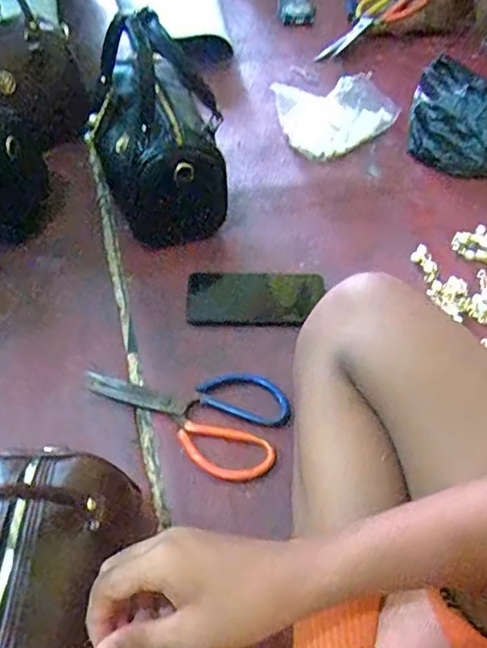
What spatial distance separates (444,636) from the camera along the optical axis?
0.369 m

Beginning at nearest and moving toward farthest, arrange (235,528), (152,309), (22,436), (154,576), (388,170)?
(154,576), (235,528), (22,436), (152,309), (388,170)

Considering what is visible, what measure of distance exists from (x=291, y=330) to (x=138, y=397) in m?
0.194

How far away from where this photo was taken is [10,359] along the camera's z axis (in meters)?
0.629

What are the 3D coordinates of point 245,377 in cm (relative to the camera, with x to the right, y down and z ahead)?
(0.3, 6.1, 60.8)

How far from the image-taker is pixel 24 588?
35.2 centimetres

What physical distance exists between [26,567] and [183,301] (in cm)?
38.3

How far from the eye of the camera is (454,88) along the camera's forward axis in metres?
0.885

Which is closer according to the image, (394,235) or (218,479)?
(218,479)

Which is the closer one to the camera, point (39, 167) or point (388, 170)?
point (39, 167)

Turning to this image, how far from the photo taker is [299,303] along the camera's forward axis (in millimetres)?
662

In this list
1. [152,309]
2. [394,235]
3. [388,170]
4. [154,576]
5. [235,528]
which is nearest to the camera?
[154,576]

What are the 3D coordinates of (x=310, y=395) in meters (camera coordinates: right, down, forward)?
(0.059, 0.065, 0.484)

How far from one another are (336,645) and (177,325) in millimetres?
394

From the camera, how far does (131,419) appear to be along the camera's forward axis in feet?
1.933

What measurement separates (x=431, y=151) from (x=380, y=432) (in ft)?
1.929

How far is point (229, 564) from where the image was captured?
319mm

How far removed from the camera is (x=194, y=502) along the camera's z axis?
53.2cm

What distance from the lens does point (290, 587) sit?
31.9 cm

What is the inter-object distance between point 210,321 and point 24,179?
0.299 metres

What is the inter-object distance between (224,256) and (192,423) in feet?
0.809

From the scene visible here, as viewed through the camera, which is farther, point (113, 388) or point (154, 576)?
point (113, 388)

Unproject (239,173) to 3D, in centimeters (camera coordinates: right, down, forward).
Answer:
(-0.5, -22.3, 84.9)
